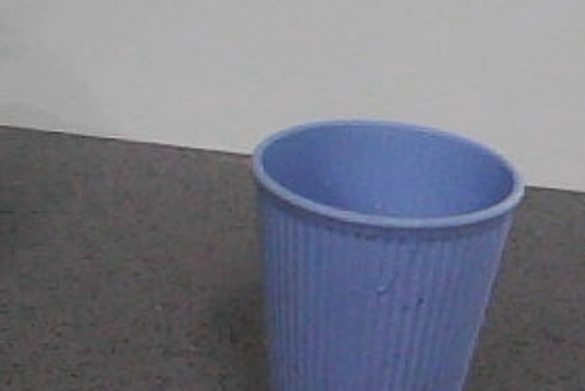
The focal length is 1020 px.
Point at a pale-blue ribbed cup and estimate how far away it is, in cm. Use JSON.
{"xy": [354, 185], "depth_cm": 33.5}
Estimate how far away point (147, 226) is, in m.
0.497
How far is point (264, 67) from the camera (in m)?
0.575
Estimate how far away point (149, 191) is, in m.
0.533
